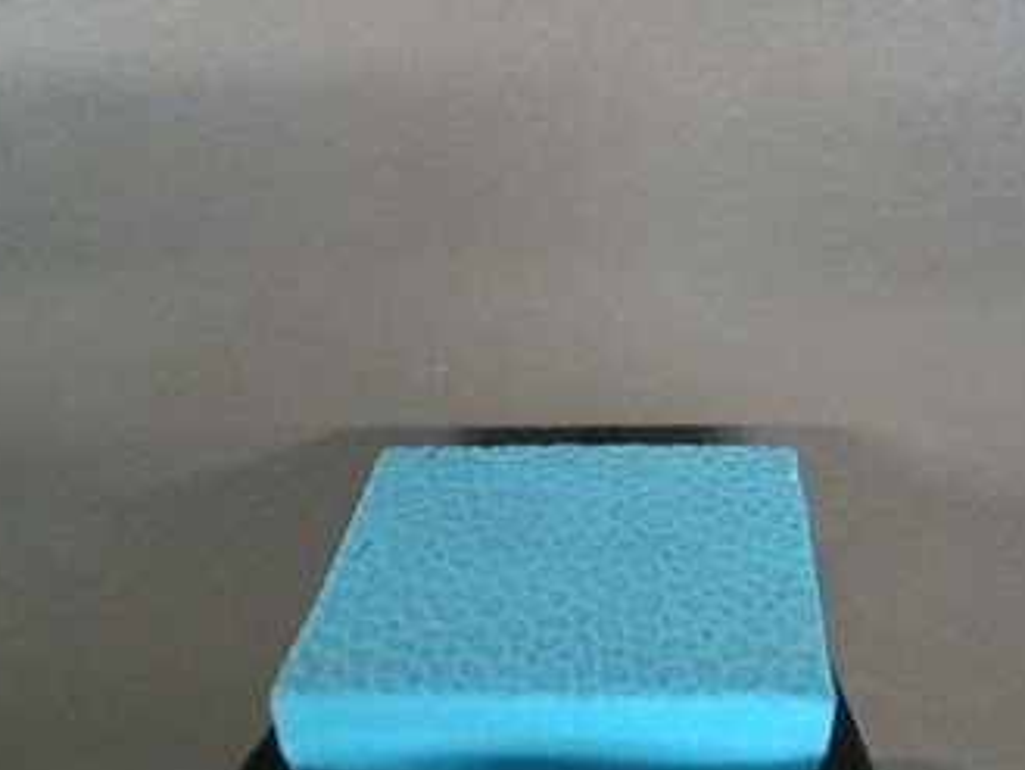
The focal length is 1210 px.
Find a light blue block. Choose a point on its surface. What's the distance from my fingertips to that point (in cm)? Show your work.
Where the fingertips would meet: at (576, 690), depth ≈ 16.4 cm
Light blue block: at (556, 696), depth ≈ 11.8 cm
Forward = object depth - fingertip depth = 11.8 - 16.4 = -4.6 cm
Right of the fingertips ≈ 0.1 cm
Down from the fingertips ≈ -1.6 cm
Distance = sqrt(forward^2 + right^2 + down^2) = sqrt((-4.6)^2 + 0.1^2 + (-1.6)^2) = 4.9 cm
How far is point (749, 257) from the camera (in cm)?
18.3
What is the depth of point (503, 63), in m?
0.177
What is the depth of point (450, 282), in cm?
18.2
